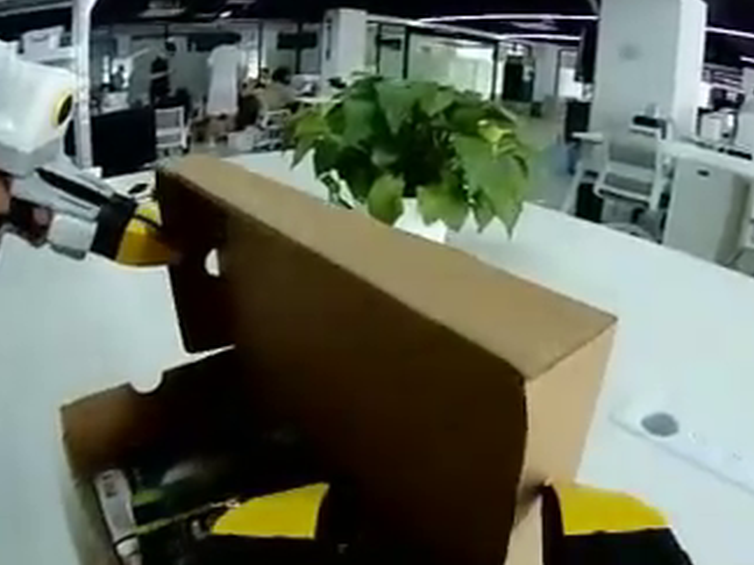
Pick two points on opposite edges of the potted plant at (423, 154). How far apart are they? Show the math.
Physical size ≈ 34.8 cm
Edges: (294, 143), (531, 164)
Apparent size = √((531 - 294)² + (164 - 143)²) = 238 px
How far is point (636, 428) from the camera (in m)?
0.437
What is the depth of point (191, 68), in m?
5.572
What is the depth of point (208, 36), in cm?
556.2
